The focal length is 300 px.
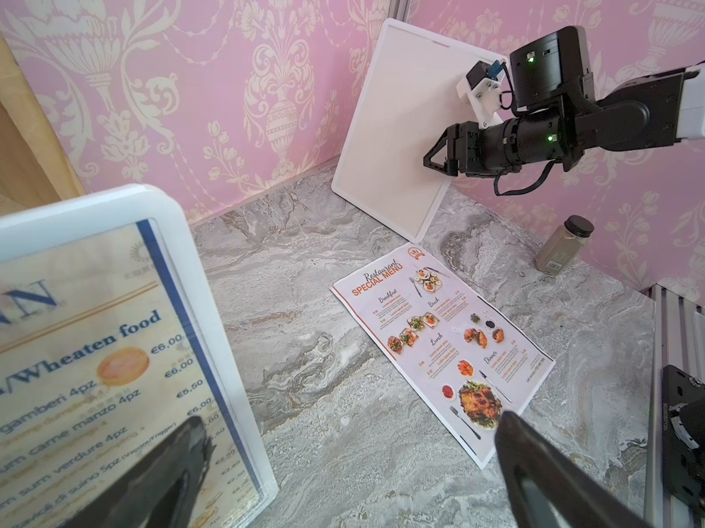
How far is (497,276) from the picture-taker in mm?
558

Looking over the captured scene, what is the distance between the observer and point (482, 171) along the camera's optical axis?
0.428 metres

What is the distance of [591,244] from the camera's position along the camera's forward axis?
2.154ft

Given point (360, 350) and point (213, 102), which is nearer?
point (360, 350)

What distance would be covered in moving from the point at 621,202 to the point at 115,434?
0.816 metres

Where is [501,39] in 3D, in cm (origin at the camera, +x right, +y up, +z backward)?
(30.1, 42.4, -59.0)

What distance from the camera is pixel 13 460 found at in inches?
4.72

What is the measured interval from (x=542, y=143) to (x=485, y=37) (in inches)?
15.87

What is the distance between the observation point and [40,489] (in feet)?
0.435

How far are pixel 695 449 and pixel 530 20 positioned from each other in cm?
68.0

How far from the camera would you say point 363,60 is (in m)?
0.683

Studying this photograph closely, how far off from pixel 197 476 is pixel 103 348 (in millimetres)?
72

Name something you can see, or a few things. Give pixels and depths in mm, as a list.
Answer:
- small dark-capped bottle (562, 246): 541 mm
- narrow rack (404, 127): 539 mm

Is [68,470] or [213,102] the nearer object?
[68,470]

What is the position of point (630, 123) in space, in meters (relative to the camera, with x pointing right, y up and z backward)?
(0.268, 0.127, -0.284)

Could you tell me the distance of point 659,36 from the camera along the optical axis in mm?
464

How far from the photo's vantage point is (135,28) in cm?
34.6
